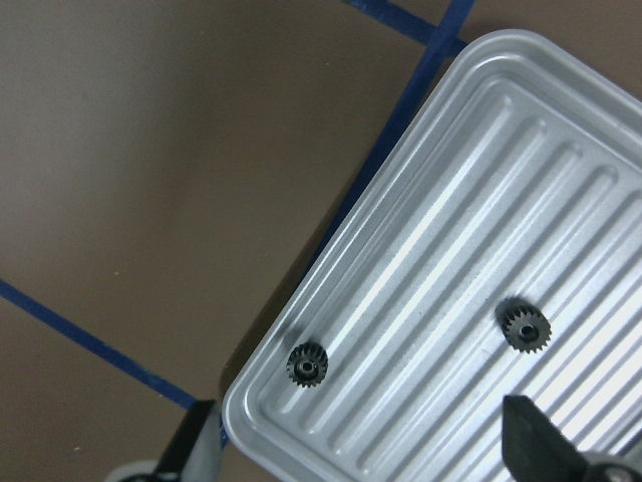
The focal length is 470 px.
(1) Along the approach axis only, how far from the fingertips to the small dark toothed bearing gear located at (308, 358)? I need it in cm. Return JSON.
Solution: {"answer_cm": 8.7}
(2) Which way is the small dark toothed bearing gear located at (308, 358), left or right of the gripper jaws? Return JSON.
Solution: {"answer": "left"}
